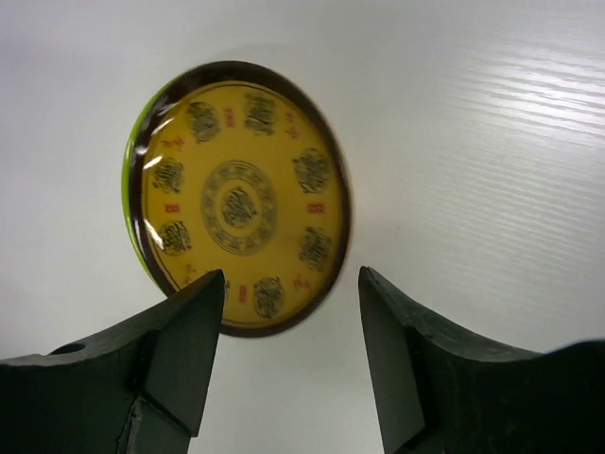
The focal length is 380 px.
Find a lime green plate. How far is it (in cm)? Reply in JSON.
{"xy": [132, 202], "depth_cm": 22.2}
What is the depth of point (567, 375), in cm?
3.6
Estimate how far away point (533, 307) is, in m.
0.189
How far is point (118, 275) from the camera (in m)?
0.277
